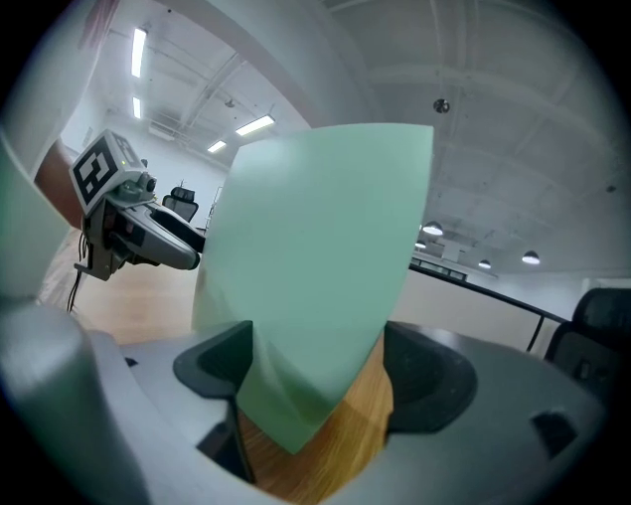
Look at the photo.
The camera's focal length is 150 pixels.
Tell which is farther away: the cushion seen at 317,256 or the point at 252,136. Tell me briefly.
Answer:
The point at 252,136.
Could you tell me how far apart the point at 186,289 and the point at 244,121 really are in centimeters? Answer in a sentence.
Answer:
They're about 442.5 centimeters apart.
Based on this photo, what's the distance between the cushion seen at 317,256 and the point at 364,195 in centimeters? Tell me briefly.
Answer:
Around 4.4 centimeters, point to point.
